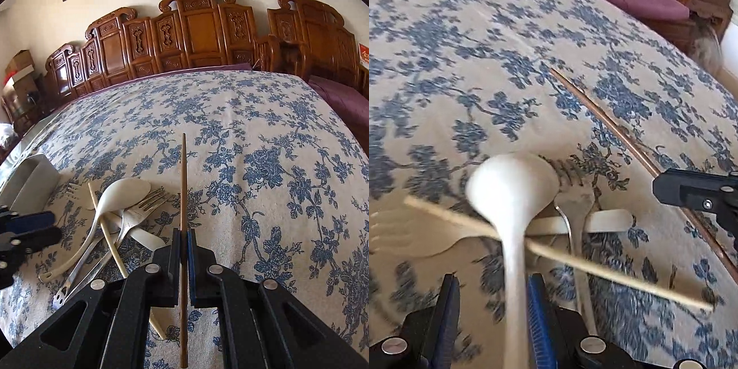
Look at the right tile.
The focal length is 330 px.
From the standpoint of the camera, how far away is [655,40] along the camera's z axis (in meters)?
0.425

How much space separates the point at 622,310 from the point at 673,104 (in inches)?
8.98

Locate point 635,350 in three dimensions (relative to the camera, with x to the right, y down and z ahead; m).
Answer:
(0.047, 0.086, 0.154)

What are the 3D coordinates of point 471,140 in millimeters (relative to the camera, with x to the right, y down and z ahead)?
(-56, -31, 219)

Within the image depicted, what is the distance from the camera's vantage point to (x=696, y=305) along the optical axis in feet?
0.583

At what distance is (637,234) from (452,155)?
5.12 inches

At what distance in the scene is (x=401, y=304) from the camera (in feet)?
0.460

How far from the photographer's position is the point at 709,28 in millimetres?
1409

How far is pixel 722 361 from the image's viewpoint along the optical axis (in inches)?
6.23

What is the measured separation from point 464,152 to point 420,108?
0.059 meters

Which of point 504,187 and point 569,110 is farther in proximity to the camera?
point 569,110

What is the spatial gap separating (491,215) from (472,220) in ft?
0.042

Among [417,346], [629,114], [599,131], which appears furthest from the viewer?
[629,114]

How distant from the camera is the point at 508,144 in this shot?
0.735 feet

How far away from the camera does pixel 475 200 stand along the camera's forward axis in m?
0.174

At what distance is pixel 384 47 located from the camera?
277 mm

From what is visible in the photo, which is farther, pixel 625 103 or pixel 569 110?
pixel 625 103

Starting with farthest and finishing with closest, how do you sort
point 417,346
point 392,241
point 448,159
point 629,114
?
point 629,114 > point 448,159 > point 392,241 > point 417,346

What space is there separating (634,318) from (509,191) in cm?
9.8

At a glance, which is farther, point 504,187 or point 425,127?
point 425,127

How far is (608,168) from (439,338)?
0.581 ft

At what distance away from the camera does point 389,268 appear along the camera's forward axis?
0.150 m

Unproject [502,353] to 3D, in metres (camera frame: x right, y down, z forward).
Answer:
(-0.022, 0.080, 0.138)
